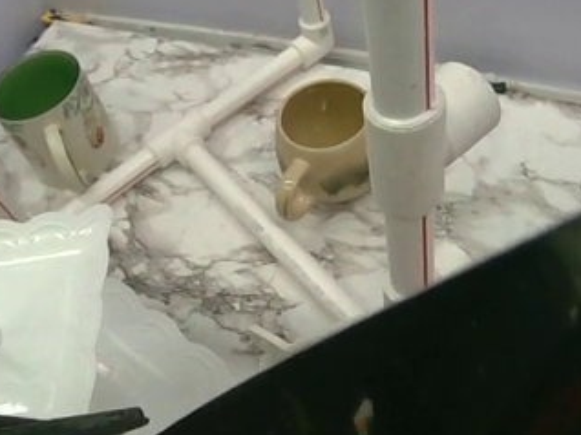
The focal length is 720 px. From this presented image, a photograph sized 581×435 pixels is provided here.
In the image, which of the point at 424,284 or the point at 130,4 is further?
the point at 130,4

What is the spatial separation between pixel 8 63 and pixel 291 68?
0.44 metres

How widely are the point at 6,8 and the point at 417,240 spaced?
0.79m

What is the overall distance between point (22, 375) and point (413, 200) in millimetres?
209

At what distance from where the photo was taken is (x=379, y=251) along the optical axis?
652 millimetres

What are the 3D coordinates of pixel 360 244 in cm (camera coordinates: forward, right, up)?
(66.1, 6.2, -2.5)

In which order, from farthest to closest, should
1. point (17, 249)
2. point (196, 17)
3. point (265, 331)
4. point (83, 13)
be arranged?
1. point (83, 13)
2. point (196, 17)
3. point (265, 331)
4. point (17, 249)

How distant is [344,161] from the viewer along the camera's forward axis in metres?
0.62

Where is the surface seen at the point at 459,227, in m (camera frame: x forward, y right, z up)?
(0.651, 0.147, -0.010)

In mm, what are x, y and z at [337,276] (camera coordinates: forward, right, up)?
(644, 40, -53)

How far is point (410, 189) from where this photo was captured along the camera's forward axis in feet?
1.08

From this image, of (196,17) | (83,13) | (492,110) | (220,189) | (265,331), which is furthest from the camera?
(83,13)

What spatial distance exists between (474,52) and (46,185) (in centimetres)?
47.5

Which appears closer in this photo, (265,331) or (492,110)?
(492,110)

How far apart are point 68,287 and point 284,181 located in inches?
11.35

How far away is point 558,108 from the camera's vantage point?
709 millimetres

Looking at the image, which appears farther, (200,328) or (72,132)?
(72,132)

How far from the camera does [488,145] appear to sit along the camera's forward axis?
0.70 metres

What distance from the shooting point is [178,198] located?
734 millimetres

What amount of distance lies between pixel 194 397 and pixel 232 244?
24.7 centimetres

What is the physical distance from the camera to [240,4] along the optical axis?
2.744 ft

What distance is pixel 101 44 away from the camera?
0.91 meters

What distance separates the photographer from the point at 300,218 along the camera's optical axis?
655 mm
